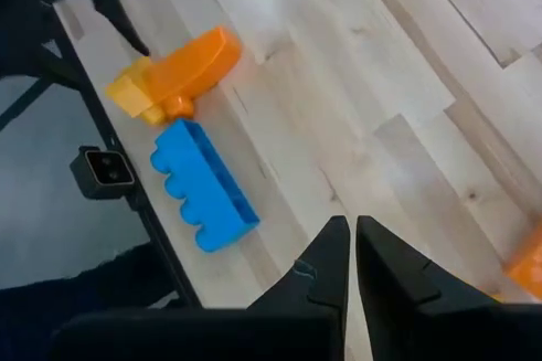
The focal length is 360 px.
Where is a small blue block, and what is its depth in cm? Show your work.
Location: (216, 209)
Edge pixels: (165, 130), (234, 241)
Apparent size = sqrt((234 - 165)**2 + (241 - 130)**2) = 131 px
Physical size ~ 13.1 cm
Depth = focal length * physical size / apparent size = 360 * 13.1 / 131 = 36.0 cm
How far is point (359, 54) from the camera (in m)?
0.33
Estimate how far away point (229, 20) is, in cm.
37.5
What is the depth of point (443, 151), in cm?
30.6
